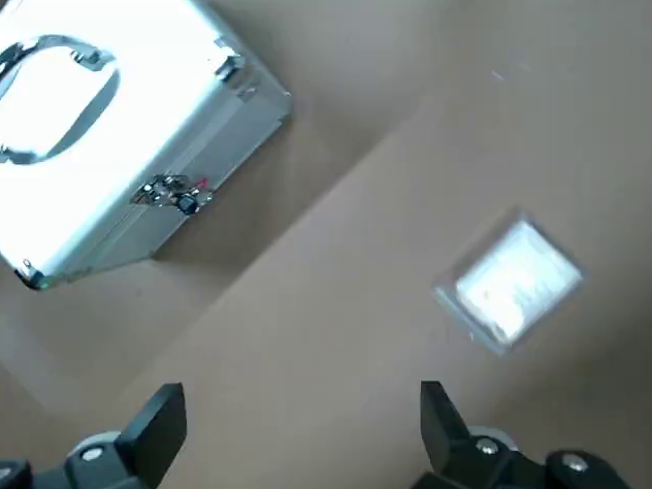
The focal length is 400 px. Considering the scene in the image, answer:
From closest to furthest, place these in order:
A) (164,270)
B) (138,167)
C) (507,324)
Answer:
1. (138,167)
2. (507,324)
3. (164,270)

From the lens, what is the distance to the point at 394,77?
39.3 centimetres

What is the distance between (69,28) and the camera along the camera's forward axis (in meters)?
0.282

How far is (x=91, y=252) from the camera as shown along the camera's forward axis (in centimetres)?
33.0

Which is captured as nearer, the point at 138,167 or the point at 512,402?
the point at 138,167

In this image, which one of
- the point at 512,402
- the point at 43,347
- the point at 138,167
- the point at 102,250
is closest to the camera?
the point at 138,167

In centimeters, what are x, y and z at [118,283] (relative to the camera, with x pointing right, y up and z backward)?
(-24.9, -4.6, -47.7)

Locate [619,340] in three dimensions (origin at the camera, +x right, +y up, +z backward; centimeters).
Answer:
(29.0, -9.5, -38.9)

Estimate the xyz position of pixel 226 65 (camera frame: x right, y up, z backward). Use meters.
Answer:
(-0.067, 0.121, -0.269)

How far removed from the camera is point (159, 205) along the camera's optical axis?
1.098 ft

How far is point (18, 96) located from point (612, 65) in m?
0.494

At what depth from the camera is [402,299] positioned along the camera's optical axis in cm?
42.0

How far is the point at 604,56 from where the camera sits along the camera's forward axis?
360 millimetres

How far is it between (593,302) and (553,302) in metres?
0.040

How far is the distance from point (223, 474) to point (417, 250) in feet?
1.183

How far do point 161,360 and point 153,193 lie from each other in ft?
0.826

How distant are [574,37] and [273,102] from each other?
0.281 metres

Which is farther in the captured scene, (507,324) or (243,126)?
(507,324)

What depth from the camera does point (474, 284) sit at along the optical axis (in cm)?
39.4

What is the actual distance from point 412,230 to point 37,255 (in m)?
0.329

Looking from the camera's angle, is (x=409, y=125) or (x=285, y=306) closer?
(x=409, y=125)

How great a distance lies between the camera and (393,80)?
1.290ft

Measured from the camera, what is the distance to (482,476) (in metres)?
0.085
